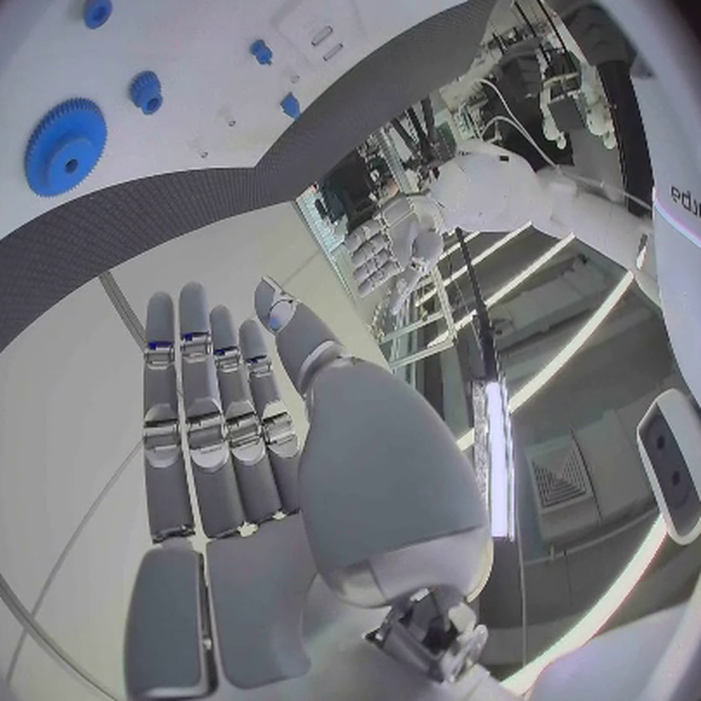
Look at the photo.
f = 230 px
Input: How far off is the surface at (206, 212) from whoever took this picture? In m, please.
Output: 0.341 meters
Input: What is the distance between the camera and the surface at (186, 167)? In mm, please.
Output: 198 millimeters
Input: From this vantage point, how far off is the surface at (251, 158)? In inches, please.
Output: 11.7 inches
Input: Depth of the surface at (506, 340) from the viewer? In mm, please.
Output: 3099 millimeters
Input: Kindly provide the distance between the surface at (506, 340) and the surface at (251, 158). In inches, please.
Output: 147.0 inches
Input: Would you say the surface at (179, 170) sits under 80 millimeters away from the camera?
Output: no
